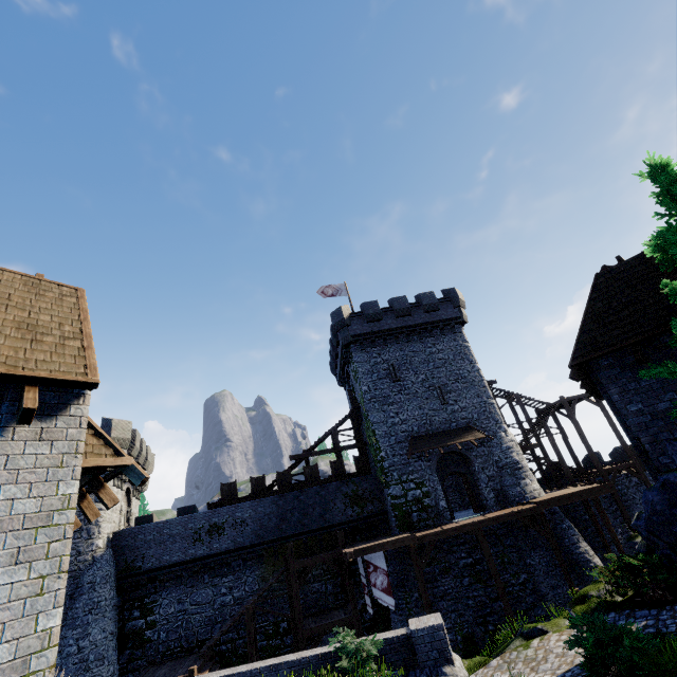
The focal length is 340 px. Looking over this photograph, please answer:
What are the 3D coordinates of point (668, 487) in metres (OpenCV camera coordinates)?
(6.81, 3.07, 7.00)

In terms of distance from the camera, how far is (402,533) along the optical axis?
21.0 metres

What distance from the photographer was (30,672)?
3.79 metres

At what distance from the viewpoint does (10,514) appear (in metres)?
4.23

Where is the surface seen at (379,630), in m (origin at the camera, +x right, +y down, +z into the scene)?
(2.54, 18.23, 21.09)

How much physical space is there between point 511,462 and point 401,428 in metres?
7.82

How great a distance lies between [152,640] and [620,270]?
29815mm

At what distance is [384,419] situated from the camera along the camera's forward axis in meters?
24.9

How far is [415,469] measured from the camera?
2336cm

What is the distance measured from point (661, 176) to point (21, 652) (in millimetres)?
14587

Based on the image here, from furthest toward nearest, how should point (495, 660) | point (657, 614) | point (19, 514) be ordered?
point (495, 660)
point (657, 614)
point (19, 514)

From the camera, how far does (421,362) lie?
2720cm

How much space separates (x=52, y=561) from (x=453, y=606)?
71.0 feet

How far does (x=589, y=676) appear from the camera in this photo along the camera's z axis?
28.3 ft

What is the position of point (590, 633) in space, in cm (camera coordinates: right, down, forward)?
(530, 619, 711)

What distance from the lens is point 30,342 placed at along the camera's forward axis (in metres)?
5.40

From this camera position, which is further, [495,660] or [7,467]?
[495,660]

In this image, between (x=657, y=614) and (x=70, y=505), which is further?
(x=657, y=614)

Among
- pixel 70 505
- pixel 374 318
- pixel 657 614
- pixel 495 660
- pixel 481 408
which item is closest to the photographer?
pixel 70 505

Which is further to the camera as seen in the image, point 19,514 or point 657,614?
point 657,614

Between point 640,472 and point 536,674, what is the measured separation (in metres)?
23.1

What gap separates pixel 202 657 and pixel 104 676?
16.8 ft

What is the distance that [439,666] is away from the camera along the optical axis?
9344mm
